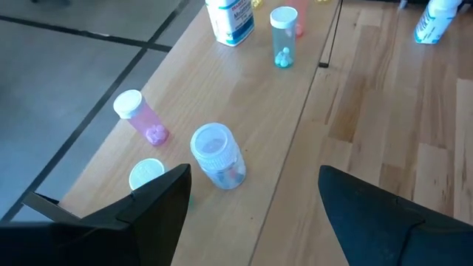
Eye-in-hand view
estimated width of the pink bottle at <131, 108>:
2.2 centimetres.
range to the pink bottle at <131, 108>:
20.0 centimetres.
dist the pink bottle at <131, 108> to the white cap at <283, 17>:
16.5 centimetres.
farther from lens, the white cap at <283, 17> or the large white bottle at <439, 14>:
The large white bottle.
